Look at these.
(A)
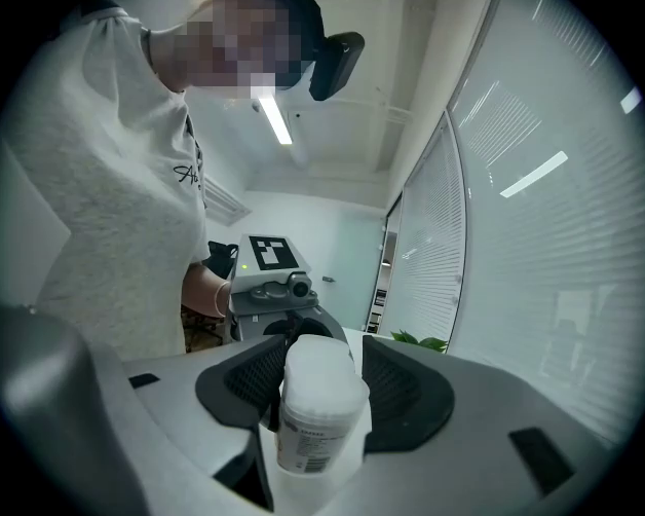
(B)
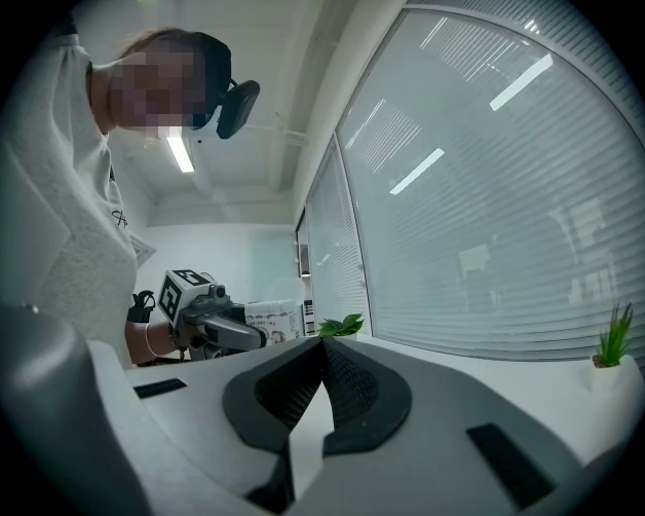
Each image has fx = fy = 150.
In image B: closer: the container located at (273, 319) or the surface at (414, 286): container located at (273, 319)
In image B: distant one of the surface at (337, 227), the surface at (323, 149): surface at (323, 149)
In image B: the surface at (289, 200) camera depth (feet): 10.1
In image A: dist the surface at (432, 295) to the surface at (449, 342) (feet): 1.0
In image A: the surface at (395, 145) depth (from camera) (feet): 7.1
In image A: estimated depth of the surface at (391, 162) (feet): 8.4
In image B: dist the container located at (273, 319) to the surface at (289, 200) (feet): 10.5
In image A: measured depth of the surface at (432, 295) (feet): 2.4
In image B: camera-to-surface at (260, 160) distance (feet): 8.0
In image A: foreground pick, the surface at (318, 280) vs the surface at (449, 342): surface at (449, 342)
